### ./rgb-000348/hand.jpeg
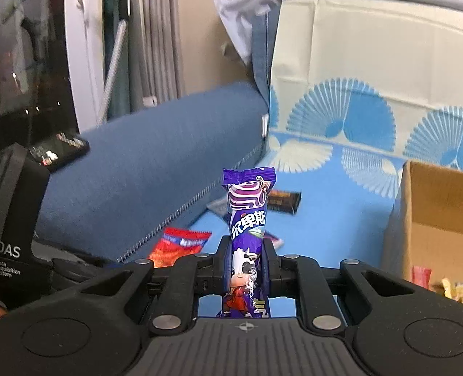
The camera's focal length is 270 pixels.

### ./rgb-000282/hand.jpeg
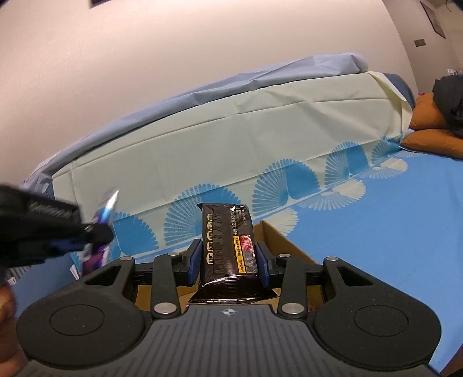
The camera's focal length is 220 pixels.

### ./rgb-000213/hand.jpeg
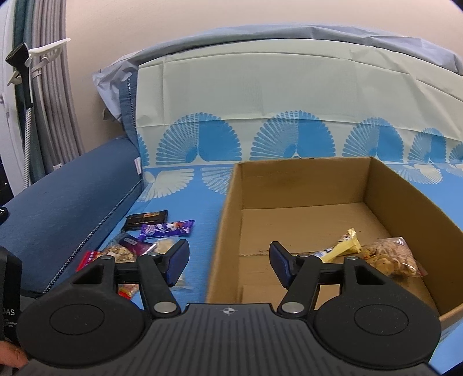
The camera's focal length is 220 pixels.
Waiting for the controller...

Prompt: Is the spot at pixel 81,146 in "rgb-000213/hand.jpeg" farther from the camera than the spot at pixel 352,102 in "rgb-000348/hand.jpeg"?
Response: Yes.

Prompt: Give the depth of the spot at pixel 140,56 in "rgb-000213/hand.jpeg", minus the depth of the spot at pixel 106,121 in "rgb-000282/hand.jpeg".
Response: -138 millimetres.

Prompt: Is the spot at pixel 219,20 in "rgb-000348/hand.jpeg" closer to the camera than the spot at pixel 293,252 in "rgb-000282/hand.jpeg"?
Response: No.

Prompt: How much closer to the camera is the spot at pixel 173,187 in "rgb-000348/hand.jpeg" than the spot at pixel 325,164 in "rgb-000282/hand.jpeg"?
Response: 361 millimetres.

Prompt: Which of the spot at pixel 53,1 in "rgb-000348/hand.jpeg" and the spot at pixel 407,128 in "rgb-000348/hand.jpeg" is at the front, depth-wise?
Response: The spot at pixel 407,128 in "rgb-000348/hand.jpeg".

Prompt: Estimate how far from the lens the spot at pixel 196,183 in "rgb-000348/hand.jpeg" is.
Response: 450 millimetres.

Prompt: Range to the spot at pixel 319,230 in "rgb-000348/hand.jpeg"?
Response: 416 millimetres.

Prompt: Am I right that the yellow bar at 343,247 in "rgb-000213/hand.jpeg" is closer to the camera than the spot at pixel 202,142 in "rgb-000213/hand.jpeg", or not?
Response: Yes.

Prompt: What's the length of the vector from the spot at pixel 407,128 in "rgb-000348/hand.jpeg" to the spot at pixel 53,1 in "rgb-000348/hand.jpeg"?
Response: 1366 millimetres.

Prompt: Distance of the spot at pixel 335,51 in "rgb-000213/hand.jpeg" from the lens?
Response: 538 millimetres.

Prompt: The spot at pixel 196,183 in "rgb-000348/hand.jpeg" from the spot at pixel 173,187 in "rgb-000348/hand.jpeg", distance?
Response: 58 millimetres.

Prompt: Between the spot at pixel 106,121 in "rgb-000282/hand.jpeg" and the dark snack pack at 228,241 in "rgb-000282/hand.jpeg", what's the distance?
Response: 843 millimetres.

